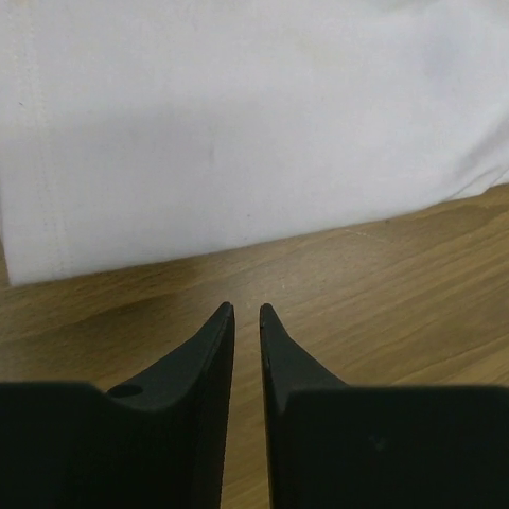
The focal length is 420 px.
Q: Determine whether the hem @ column 35, row 180 is within 6.1 centimeters of the end-effector fingertips.
A: No.
